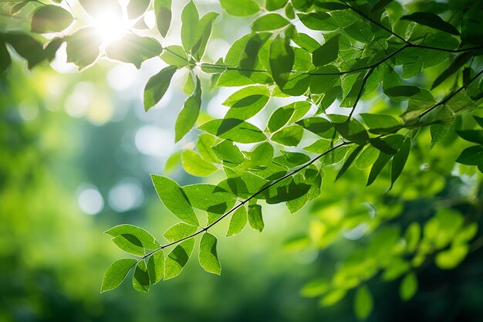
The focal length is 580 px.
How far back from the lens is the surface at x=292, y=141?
49.9 cm

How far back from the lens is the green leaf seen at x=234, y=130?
48.3 cm

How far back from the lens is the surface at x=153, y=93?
46.9 cm

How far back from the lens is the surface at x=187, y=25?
47.5 cm

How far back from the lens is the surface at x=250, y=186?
49.4 cm

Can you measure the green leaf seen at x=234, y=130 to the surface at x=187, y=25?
9.3 cm

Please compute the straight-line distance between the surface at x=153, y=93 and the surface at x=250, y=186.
11.2 cm

